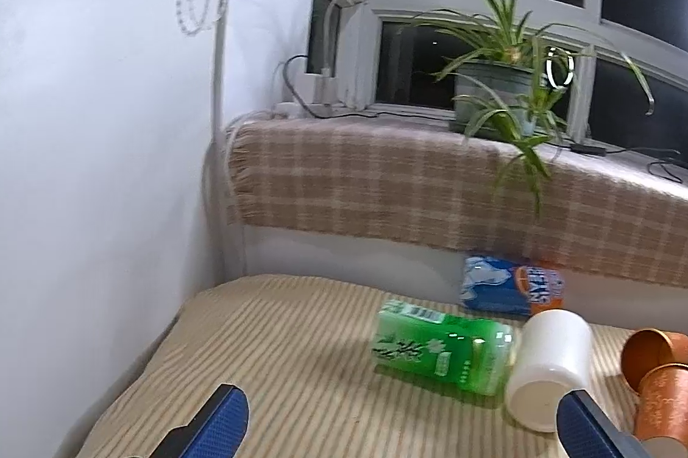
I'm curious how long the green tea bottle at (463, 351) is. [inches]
about 4.6 in
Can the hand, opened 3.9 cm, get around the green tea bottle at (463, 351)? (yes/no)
no
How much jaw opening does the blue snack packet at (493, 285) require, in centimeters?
about 5.9 cm
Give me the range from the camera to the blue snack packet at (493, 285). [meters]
about 0.423 m
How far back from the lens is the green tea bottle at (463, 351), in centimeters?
about 30.1 cm
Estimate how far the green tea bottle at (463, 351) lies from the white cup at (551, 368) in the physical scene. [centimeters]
about 7.3 cm
